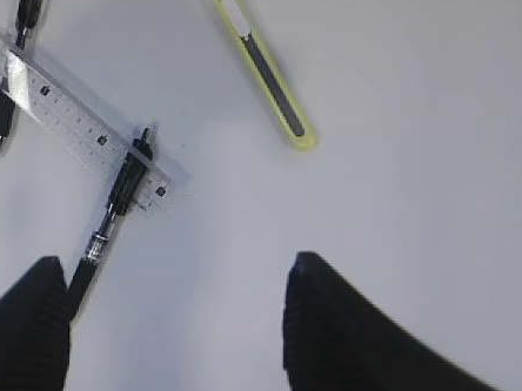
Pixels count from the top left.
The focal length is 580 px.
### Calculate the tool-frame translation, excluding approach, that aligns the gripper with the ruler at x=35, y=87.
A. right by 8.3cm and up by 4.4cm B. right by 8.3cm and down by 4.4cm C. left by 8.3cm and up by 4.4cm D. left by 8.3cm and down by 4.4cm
D

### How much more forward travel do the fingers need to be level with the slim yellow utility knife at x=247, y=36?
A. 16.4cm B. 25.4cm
B

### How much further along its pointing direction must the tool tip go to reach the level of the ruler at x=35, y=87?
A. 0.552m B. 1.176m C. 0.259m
C

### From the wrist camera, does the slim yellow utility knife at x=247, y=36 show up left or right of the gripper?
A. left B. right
B

